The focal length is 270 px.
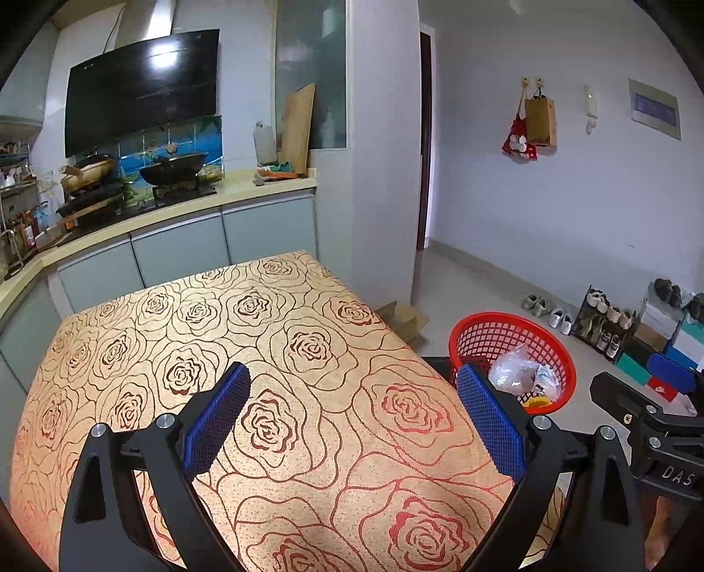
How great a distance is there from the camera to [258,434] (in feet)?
0.75

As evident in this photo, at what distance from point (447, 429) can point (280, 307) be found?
0.30 meters

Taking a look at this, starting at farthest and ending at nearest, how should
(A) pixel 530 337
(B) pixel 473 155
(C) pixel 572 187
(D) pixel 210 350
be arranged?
(B) pixel 473 155 > (C) pixel 572 187 > (A) pixel 530 337 > (D) pixel 210 350

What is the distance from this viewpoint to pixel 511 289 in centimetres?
179.8

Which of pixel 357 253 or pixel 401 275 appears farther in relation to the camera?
pixel 401 275

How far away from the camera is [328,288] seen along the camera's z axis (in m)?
0.47

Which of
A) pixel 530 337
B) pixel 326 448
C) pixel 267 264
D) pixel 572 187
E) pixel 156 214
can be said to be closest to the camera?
pixel 326 448

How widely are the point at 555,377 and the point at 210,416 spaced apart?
15.51 inches

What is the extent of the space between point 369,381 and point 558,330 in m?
1.66

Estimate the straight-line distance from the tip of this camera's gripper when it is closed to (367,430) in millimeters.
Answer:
145

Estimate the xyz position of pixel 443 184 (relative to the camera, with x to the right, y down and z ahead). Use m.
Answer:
(0.785, -0.925, 2.107)

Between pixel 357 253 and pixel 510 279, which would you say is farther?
pixel 510 279

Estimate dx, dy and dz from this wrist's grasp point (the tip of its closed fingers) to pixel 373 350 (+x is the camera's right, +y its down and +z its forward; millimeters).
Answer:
(28, 38, 208)

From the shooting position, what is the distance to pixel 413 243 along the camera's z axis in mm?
1103

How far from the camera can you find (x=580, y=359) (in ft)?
3.60

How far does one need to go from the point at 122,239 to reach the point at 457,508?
1096 millimetres

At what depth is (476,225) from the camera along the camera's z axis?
6.485ft

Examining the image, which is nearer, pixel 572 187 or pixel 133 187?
pixel 133 187

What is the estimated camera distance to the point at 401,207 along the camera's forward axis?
38.54 inches

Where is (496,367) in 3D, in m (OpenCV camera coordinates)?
(0.223, 0.115, 0.364)

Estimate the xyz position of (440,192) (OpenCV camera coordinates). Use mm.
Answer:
(773, -872, 2159)

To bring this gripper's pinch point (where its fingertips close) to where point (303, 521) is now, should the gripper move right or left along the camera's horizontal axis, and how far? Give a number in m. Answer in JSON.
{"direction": "left", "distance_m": 0.038}

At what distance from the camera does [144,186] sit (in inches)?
40.67

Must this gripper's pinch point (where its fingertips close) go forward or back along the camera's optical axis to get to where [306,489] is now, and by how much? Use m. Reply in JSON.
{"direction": "forward", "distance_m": 0.052}

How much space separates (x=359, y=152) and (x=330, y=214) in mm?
285

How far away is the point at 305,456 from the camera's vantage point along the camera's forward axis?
0.692ft

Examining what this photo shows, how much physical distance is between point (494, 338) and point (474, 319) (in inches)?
2.71
